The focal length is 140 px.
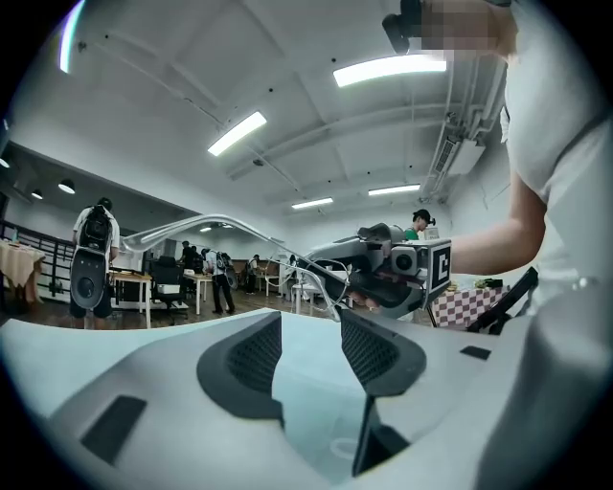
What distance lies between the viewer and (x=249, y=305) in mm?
3304

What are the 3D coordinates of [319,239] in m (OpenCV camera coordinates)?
(0.367, -0.096, 5.309)

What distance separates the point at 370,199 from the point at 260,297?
16.088 ft

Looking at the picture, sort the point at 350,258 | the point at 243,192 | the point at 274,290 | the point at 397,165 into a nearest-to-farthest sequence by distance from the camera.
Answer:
1. the point at 350,258
2. the point at 397,165
3. the point at 243,192
4. the point at 274,290

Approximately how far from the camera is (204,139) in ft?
7.808

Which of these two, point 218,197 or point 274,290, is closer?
point 218,197

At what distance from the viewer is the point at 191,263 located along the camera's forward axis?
324.2cm

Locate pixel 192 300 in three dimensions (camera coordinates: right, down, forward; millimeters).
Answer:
(-3029, 1495, 2980)

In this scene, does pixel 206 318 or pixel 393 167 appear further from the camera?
pixel 393 167

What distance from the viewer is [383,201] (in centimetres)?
462.9

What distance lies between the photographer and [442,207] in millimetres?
3882

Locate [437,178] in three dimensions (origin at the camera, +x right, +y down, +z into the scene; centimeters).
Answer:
(353.0, -177.1, 302.8)

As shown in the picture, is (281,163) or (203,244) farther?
(203,244)

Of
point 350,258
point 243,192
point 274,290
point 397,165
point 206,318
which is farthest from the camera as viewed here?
point 274,290

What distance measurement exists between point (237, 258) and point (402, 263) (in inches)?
221.63

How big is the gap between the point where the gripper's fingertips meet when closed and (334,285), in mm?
53

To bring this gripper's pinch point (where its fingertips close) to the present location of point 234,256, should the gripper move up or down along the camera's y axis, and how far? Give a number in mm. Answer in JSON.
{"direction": "down", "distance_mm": 457}

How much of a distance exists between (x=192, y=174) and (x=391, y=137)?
4493 mm

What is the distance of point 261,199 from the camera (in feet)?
15.282

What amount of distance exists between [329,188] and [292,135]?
6.612ft

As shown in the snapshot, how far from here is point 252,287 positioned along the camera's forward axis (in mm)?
4895

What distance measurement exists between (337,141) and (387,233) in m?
3.343

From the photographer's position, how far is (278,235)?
5.477 m

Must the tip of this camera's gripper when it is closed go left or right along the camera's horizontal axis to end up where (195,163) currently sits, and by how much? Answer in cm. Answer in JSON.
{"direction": "left", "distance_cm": 268.4}

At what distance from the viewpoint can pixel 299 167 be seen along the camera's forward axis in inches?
139.15

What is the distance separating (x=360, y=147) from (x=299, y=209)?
312.6 cm

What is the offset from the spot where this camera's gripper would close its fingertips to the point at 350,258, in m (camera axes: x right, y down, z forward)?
(0.042, -0.033, 0.065)
